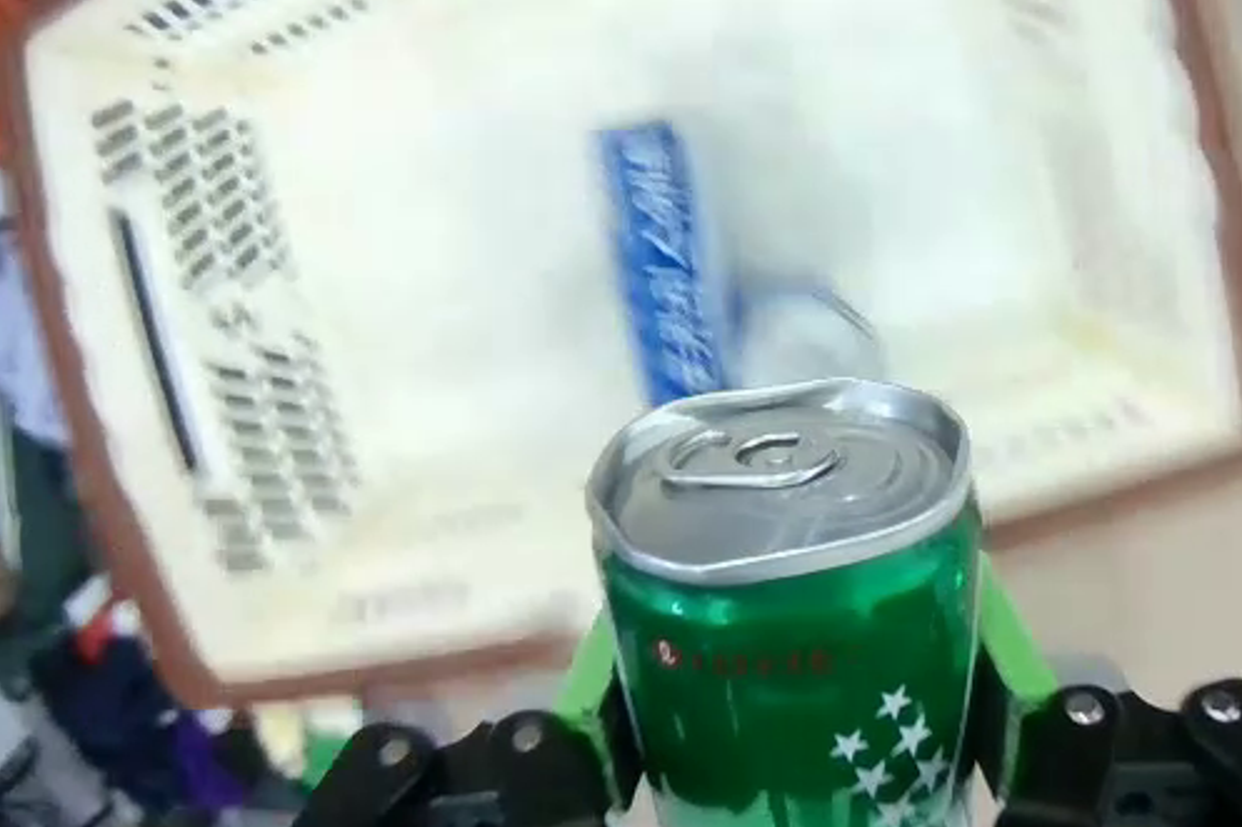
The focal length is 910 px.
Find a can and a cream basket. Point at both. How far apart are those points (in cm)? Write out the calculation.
Can: pixel (790, 625), depth ≈ 9.8 cm
Cream basket: pixel (206, 326), depth ≈ 33.0 cm
Difference across the image ≈ 23.7 cm
Depth difference = 33.0 − 9.8 = 23.2 cm
Total distance = √(difference across the image² + depth difference²) = √(23.7² + 23.2²) = 33.2 cm
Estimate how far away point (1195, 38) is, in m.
0.223
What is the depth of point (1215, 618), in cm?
46.6
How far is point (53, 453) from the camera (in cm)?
111.5
